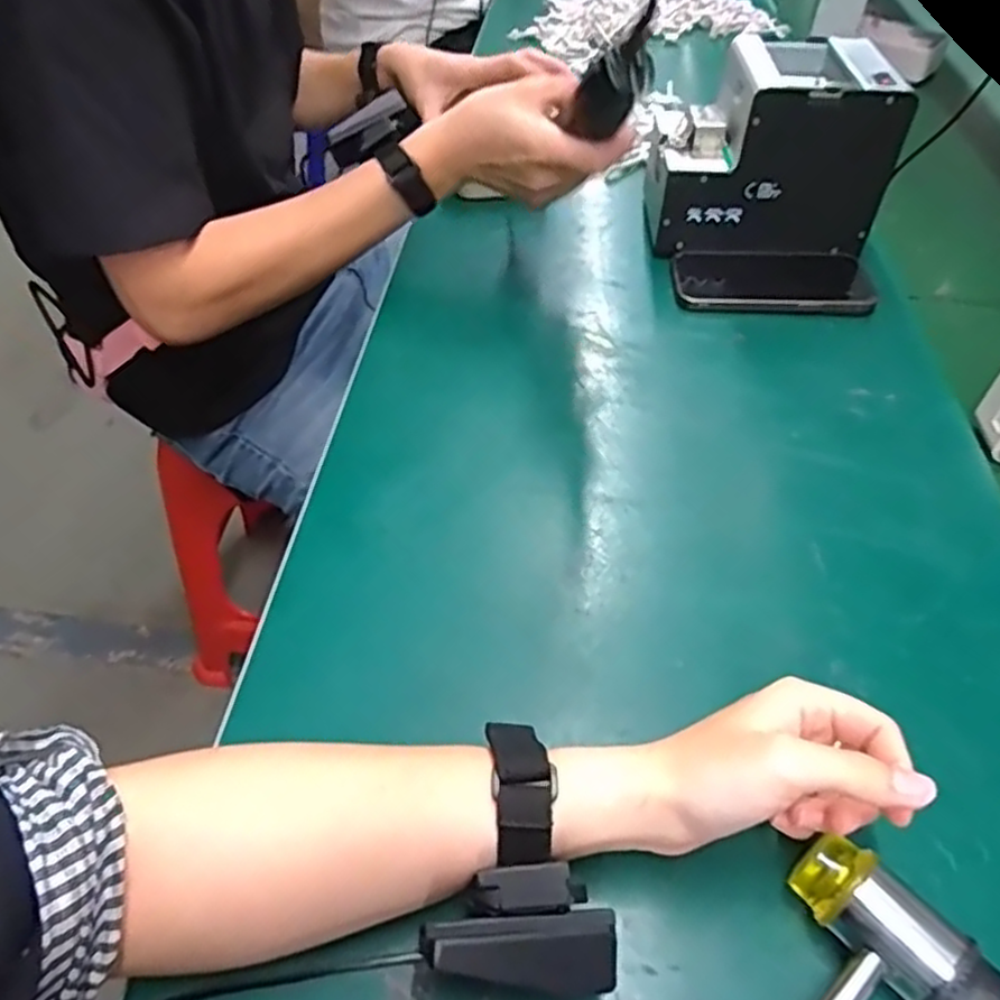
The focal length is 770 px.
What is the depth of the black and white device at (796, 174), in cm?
65.3
